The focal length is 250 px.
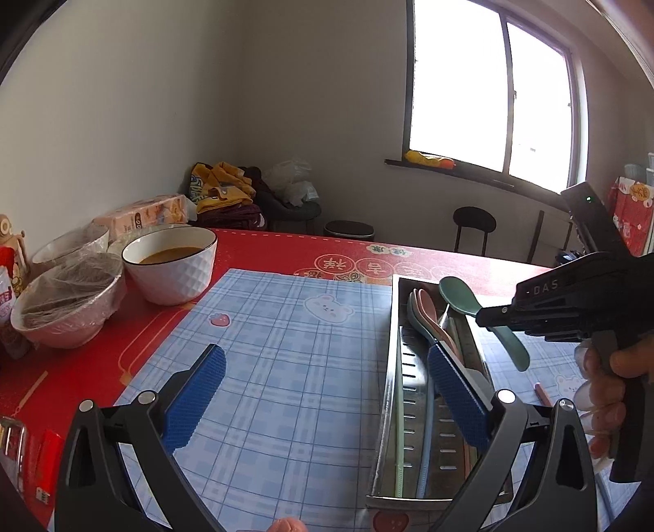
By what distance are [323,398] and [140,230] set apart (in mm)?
530

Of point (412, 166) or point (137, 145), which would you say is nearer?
point (137, 145)

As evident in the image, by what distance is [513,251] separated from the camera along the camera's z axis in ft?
3.964

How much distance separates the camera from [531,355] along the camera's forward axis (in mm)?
234

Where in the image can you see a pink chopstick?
(544, 394)

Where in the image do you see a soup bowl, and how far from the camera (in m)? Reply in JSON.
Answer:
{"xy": [170, 268], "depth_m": 0.256}

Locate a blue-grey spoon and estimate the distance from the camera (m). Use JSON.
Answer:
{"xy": [417, 317], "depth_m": 0.272}

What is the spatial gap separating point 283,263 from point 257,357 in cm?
22.5

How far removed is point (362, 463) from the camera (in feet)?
0.468

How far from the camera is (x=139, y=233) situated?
0.442 meters

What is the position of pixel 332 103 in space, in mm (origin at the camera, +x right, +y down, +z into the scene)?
(36, -818, 1025)

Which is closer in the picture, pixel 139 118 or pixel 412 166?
pixel 139 118

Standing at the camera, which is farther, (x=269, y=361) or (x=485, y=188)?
(x=485, y=188)

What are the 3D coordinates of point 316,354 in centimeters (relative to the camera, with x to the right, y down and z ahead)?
(-0.9, 8.3, 24.7)

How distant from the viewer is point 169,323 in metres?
0.264

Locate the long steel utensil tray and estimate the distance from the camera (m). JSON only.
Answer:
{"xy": [393, 368], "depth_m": 0.183}

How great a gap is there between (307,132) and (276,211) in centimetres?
48.7

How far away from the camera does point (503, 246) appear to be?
1.206 m

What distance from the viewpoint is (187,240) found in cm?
36.4

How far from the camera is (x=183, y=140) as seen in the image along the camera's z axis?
2.348 ft

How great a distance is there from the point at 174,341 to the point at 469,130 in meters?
1.575
